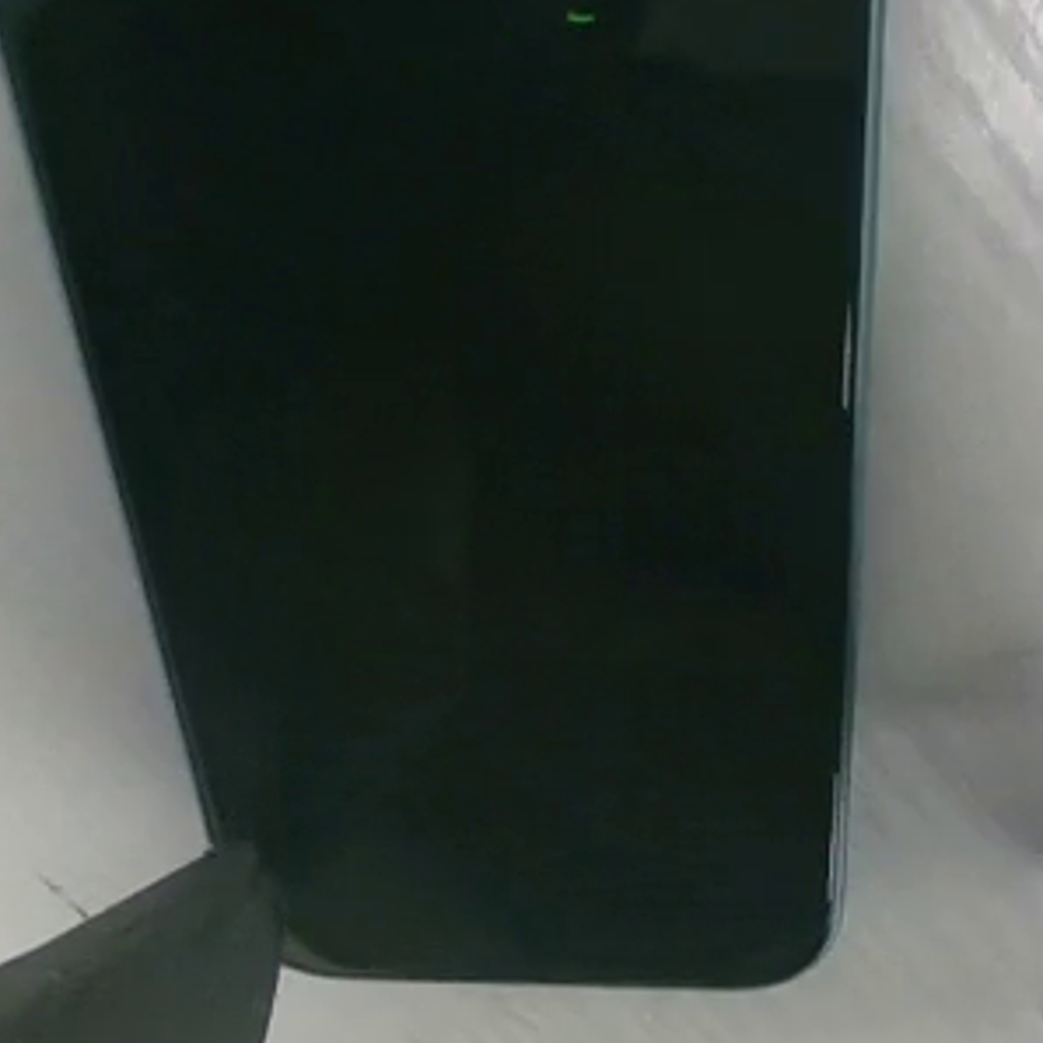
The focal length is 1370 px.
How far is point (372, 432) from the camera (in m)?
0.13
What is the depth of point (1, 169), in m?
0.12
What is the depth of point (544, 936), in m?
0.16
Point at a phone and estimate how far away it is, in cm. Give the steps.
Pixel: (474, 362)
Edge pixels: (99, 413), (855, 413)
Span in pixels = 855 - 99 = 756 px
Real span ~ 7.1 cm
Distance = focal length * real span / span in pixels = 1370 * 7.1 / 756 = 12.9 cm
